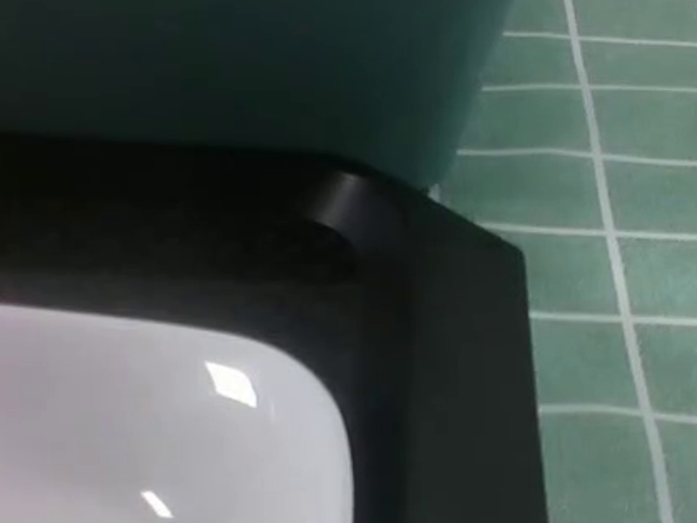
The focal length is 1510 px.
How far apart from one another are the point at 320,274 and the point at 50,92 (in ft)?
0.276

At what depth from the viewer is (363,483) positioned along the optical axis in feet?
1.029

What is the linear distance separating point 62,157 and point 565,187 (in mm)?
139

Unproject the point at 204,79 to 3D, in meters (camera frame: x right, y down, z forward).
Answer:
(-0.036, -0.046, 0.397)

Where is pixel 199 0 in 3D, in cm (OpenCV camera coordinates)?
(-3.5, -6.2, 37.6)

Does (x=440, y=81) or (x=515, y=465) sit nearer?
(x=515, y=465)

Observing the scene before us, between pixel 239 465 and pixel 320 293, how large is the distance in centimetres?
9.3

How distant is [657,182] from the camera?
443 mm

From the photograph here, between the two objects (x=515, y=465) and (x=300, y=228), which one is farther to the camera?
(x=300, y=228)

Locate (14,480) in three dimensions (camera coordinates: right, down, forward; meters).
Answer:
(-0.068, 0.045, 0.317)

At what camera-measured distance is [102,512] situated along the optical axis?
313 mm

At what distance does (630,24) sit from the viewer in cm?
53.3

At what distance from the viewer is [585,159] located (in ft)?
1.488

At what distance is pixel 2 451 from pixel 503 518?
107mm

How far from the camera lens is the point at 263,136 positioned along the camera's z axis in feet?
1.352

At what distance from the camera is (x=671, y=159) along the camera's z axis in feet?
1.494

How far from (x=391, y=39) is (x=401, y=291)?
70 mm

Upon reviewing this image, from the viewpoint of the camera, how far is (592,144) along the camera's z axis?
460 mm

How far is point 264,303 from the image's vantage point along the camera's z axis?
37.8 cm

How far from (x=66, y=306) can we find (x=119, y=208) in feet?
0.134
